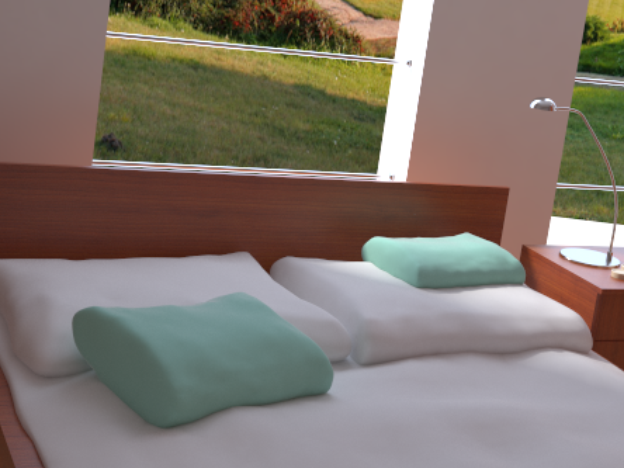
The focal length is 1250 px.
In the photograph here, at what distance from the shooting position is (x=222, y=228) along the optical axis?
10.1 feet

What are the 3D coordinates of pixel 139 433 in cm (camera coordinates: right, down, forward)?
(-29, 34, 217)

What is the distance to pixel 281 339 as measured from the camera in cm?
241

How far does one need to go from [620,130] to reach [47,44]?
3.47 m

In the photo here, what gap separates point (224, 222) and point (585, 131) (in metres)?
3.14

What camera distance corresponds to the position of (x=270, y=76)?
5.50m

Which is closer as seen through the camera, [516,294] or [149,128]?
[516,294]

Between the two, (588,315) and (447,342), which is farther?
(588,315)

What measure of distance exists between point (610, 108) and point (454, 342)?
3.34 metres

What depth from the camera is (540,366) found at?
275 centimetres

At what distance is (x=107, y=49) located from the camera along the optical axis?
17.2 feet

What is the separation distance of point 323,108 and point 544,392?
10.3 ft

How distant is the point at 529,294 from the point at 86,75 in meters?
1.21

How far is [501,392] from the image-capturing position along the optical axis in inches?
103

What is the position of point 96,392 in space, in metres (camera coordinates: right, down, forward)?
(-0.38, 0.28, 2.29)

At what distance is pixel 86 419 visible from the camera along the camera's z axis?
219 cm

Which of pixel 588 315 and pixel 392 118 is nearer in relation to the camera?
pixel 588 315

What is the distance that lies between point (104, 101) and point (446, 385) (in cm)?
307

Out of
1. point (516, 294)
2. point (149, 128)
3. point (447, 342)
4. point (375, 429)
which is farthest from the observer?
point (149, 128)

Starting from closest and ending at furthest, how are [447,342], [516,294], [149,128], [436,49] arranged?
[447,342] < [516,294] < [436,49] < [149,128]

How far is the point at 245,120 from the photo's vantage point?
5.53 metres

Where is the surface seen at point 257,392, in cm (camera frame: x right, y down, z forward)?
(-10, 29, 231)

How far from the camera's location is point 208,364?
2.25 meters
